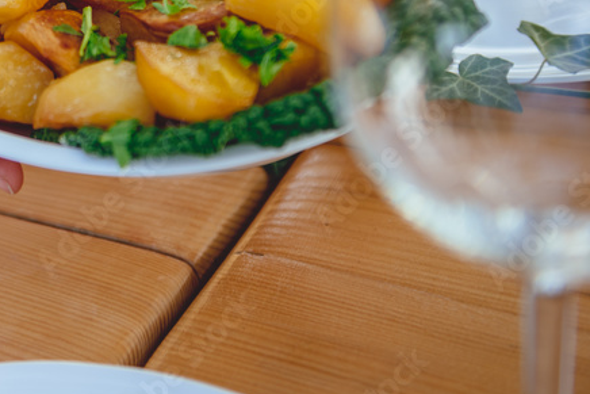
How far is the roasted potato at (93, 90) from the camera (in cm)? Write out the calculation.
Edge pixels: (33, 115), (154, 112)
Physical size: about 4.4 cm
Apparent size = sqrt((154 - 33)^2 + (115 - 112)^2) = 121 px
Focal length: about 1910 px
Distance from the camera = focal length * physical size / apparent size = 1910 * 4.4 / 121 = 69.5 cm
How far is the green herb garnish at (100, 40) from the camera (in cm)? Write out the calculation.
Edge pixels: (89, 6), (89, 62)
Physical size: about 2.1 cm
Apparent size = 62 - 6 = 56 px
Distance from the camera = focal length * physical size / apparent size = 1910 * 2.1 / 56 = 71.6 cm
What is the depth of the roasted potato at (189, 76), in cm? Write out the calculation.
Edge pixels: (138, 80), (258, 82)
Physical size: about 4.3 cm
Apparent size = sqrt((258 - 138)^2 + (82 - 80)^2) = 120 px
Distance from the camera = focal length * physical size / apparent size = 1910 * 4.3 / 120 = 68.4 cm
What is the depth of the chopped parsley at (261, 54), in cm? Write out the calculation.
Edge pixels: (224, 18), (282, 65)
Physical size: about 2.7 cm
Apparent size = sqrt((282 - 224)^2 + (65 - 18)^2) = 75 px
Distance from the camera = focal length * physical size / apparent size = 1910 * 2.7 / 75 = 68.8 cm
